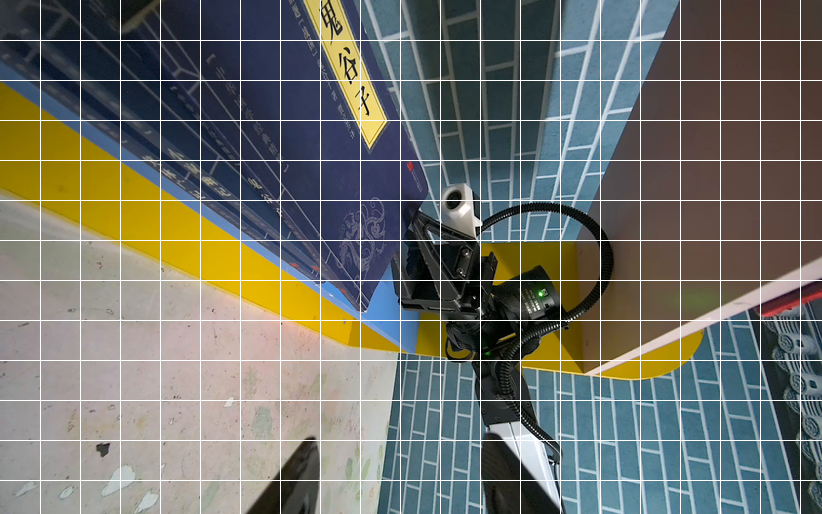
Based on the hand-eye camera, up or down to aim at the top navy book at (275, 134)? Nudge it up.
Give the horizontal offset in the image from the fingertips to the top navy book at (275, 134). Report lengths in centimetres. From here, 5.8 centimeters left.
